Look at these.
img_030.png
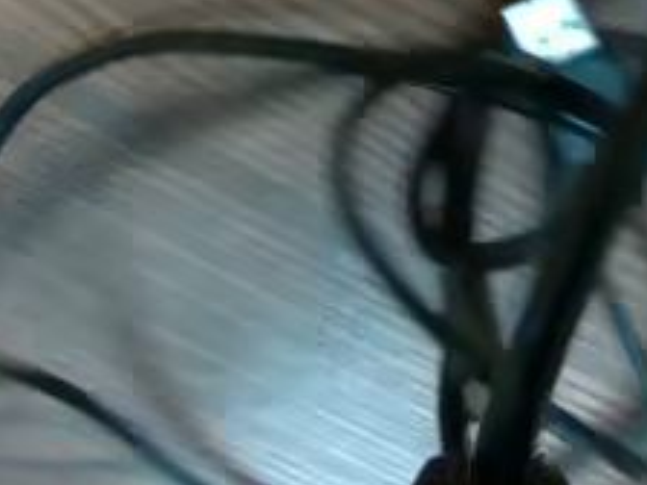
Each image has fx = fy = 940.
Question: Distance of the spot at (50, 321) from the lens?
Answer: Approximately 25.7 cm

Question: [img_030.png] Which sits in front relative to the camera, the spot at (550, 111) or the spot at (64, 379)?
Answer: The spot at (550, 111)

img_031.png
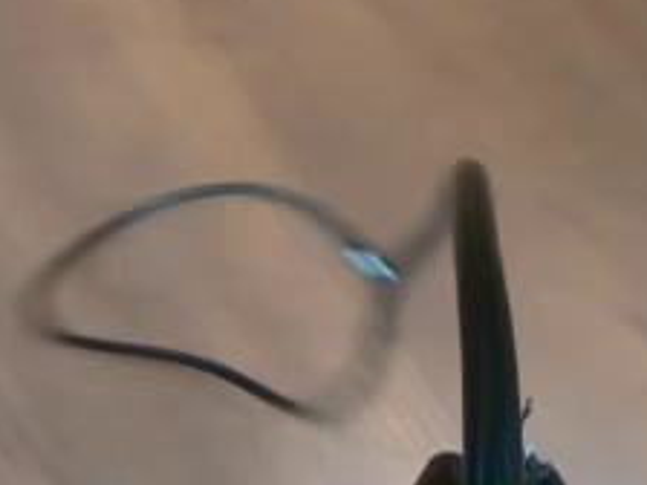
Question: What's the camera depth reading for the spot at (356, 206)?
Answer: Approximately 51.1 cm

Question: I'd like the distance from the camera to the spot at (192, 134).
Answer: Approximately 51.9 cm

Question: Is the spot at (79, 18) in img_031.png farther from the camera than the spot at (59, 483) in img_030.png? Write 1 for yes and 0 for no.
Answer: 1

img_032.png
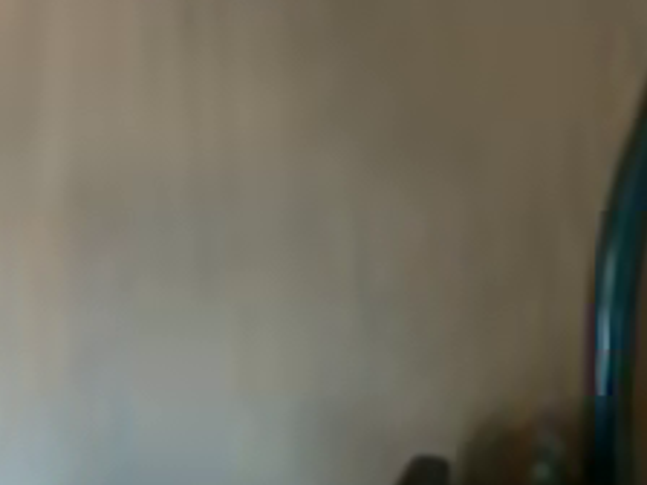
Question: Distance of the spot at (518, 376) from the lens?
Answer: Approximately 10.2 cm

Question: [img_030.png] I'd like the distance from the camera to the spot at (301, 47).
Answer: Approximately 21.3 cm

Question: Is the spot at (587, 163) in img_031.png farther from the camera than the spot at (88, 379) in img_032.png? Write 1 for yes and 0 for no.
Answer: 1

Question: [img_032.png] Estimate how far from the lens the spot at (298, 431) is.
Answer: Approximately 10.6 cm

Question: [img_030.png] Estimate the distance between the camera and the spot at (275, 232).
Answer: Approximately 23.3 cm

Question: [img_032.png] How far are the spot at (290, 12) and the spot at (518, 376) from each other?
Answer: Approximately 4.9 cm

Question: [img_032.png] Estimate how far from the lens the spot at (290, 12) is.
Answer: Approximately 11.0 cm

